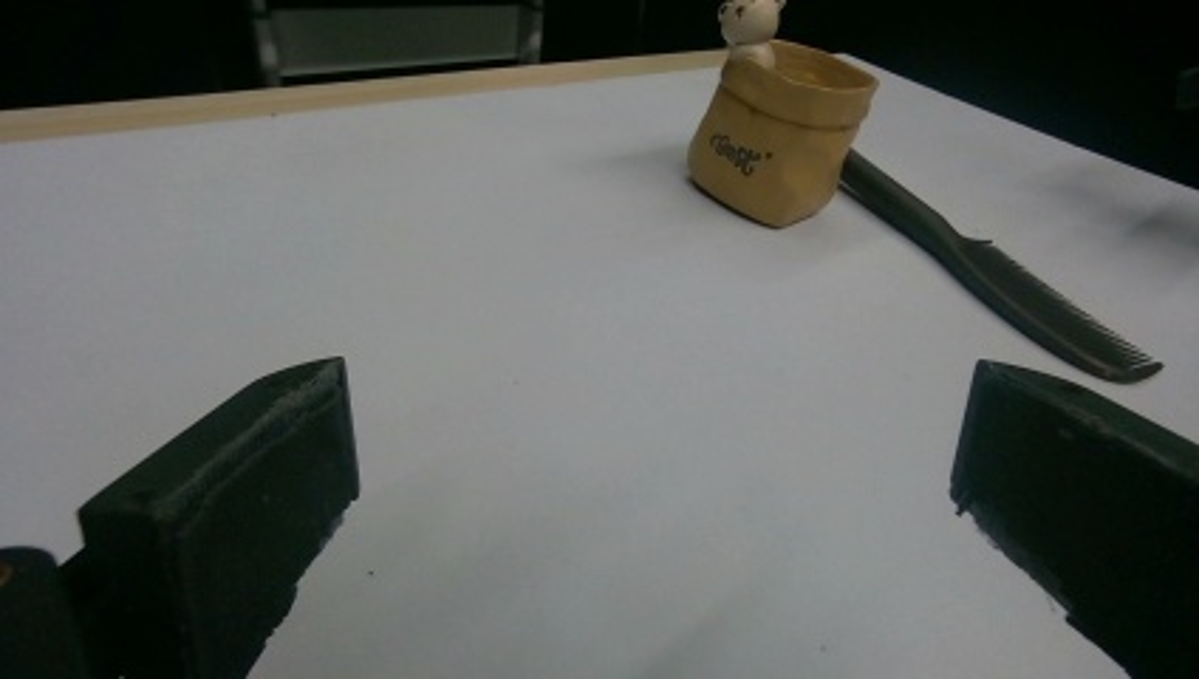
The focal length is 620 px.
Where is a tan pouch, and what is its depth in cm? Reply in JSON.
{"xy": [776, 134], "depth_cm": 30.6}
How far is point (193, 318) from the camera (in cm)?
22.1
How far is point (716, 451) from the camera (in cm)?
21.1
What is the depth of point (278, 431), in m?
0.07
